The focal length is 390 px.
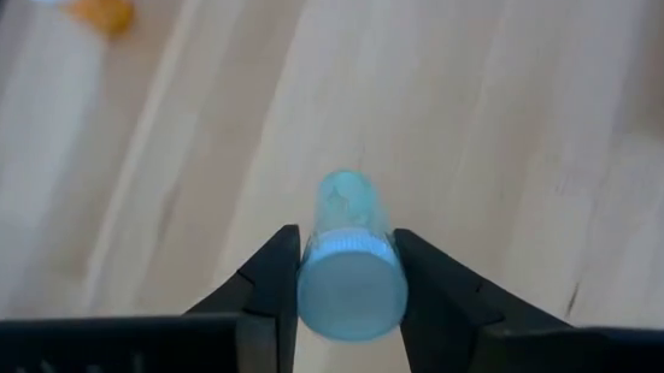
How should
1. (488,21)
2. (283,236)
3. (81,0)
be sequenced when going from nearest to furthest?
(283,236) → (81,0) → (488,21)

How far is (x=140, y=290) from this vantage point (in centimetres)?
28.1

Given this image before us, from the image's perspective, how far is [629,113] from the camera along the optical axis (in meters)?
0.276

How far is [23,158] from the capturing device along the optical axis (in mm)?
292

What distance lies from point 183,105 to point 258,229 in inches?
4.35

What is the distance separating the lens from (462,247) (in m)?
0.273

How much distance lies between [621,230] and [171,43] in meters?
0.350

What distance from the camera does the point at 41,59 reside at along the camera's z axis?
29.8cm

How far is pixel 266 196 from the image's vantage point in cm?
28.2

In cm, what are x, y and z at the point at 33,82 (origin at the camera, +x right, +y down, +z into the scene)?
(-23.8, -8.3, 29.7)

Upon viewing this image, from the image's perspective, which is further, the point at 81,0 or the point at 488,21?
the point at 488,21

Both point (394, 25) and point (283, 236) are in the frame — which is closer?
point (283, 236)

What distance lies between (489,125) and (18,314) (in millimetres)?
375

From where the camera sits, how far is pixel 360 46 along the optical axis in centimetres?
28.8

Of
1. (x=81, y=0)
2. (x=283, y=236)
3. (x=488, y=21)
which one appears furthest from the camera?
(x=488, y=21)

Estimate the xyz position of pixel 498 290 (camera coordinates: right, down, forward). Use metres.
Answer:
(0.030, 0.019, 0.072)

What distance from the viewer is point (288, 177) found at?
283mm

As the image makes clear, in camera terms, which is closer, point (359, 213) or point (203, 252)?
point (359, 213)

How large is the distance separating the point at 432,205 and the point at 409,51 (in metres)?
0.114

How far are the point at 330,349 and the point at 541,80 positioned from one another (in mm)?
242

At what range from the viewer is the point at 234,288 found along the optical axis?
0.227 ft

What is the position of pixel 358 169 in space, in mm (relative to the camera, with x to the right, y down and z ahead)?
(19, -13, 280)

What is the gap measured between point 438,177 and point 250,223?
13.8 cm
